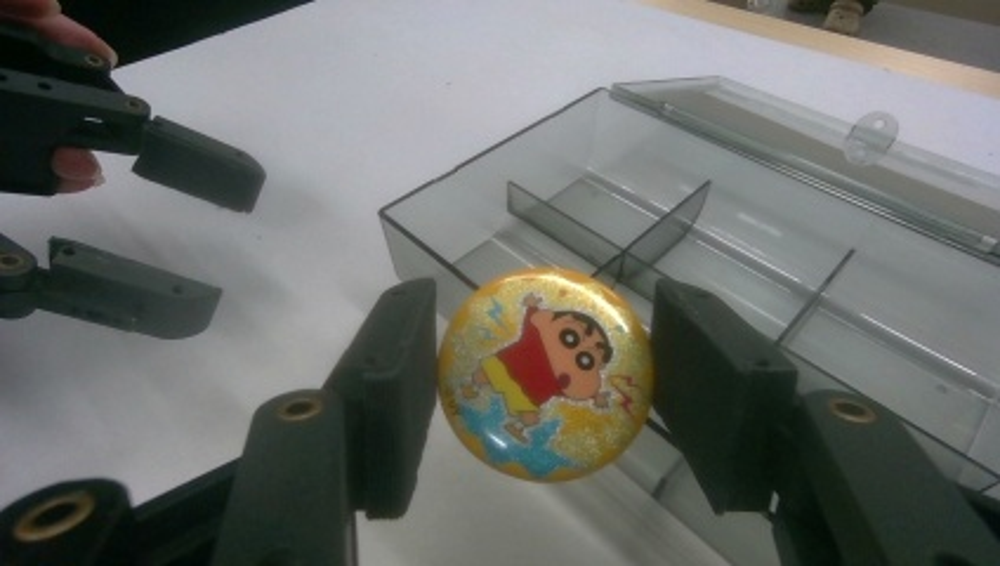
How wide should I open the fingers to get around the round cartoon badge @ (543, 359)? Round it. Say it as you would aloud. Four centimetres.
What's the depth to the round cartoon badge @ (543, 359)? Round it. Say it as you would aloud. Nine centimetres.
